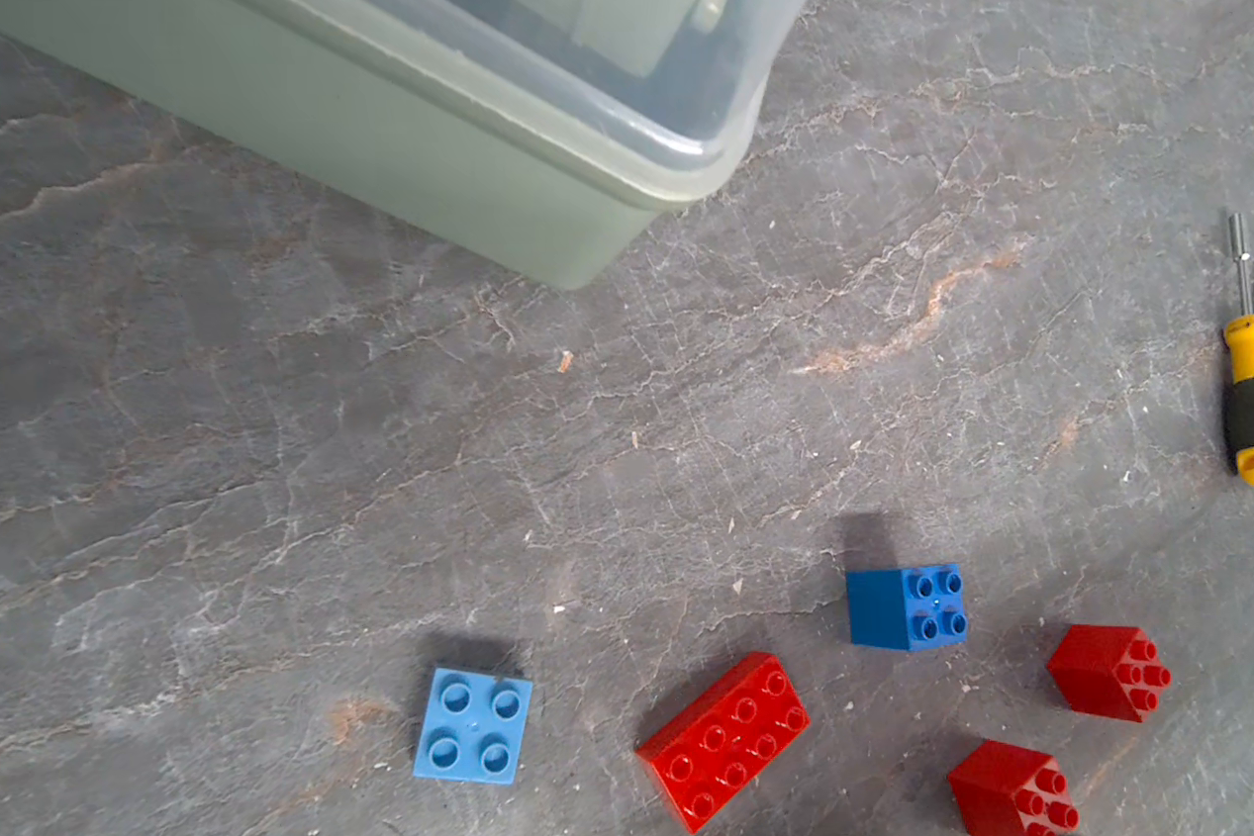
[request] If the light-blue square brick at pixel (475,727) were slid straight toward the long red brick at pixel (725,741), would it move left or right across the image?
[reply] right
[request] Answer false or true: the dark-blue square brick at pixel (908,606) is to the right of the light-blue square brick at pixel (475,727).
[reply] true
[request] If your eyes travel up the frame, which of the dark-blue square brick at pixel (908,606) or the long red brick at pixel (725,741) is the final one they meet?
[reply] the dark-blue square brick
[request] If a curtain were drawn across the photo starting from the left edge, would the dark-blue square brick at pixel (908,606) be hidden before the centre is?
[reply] no
